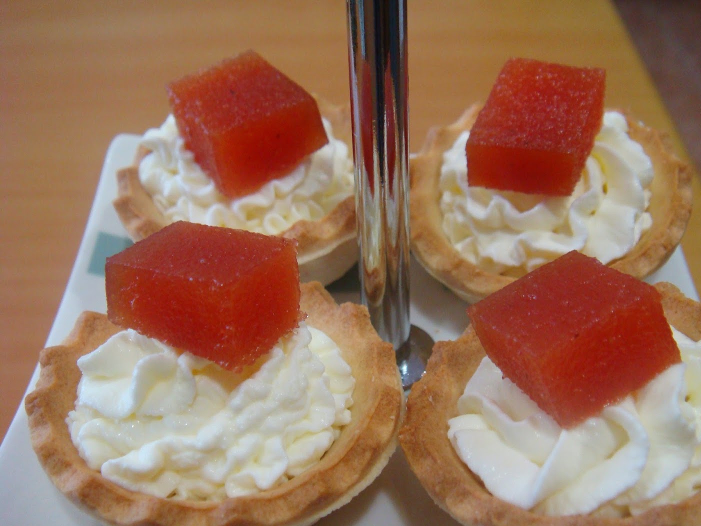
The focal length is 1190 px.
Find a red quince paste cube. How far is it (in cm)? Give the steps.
Pixel: (576, 335)
Edge pixels: (472, 324), (677, 345)
Apparent span = √((677 − 472)² + (345 − 324)²) = 206 px
Physical span ≈ 2.8 cm
Depth = focal length × physical span ÷ apparent span = 1190 × 2.8 ÷ 206 = 16.2 cm
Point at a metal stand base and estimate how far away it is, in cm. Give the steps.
Pixel: (414, 356)
Edge pixels: (405, 389), (421, 329)
Apparent span = √((421 − 405)² + (389 − 329)²) = 62 px
Physical span ≈ 1.0 cm
Depth = focal length × physical span ÷ apparent span = 1190 × 1.0 ÷ 62 = 19.2 cm
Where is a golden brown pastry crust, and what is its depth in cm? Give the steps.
Pixel: (246, 510)
Edge pixels: (44, 465), (399, 423)
Apparent span = √((399 − 44)² + (465 − 423)²) = 357 px
Physical span ≈ 4.9 cm
Depth = focal length × physical span ÷ apparent span = 1190 × 4.9 ÷ 357 = 16.3 cm
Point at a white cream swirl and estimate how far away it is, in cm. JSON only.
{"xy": [606, 442], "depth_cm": 15.9}
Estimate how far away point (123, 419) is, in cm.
16.5
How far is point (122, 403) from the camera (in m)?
0.164
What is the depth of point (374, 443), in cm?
16.4
